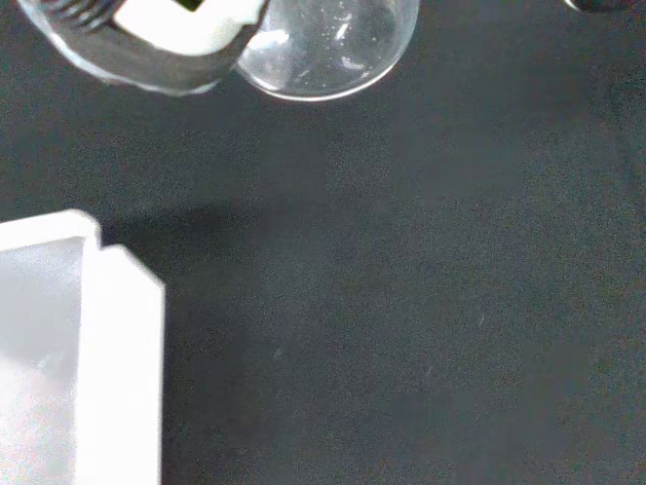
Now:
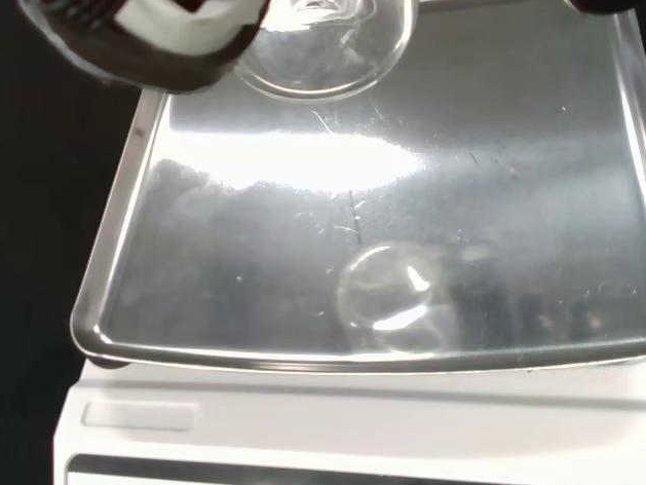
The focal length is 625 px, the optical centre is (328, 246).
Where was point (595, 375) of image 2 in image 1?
out of view
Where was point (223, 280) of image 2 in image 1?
out of view
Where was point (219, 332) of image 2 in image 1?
out of view
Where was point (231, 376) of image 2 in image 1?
out of view
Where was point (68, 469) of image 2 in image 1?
out of view
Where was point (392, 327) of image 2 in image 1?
out of view
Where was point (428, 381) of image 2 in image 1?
out of view
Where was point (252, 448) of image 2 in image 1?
out of view
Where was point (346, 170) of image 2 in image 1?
out of view
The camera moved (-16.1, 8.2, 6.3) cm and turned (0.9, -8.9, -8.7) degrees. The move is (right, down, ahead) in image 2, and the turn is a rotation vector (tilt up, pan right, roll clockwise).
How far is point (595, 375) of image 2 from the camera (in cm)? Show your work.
Same point in image 1: out of view, so can't triangulate
Estimated depth ≈ 18.1 cm
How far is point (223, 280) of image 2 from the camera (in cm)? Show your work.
Same point in image 1: out of view, so can't triangulate
Estimated depth ≈ 20.9 cm
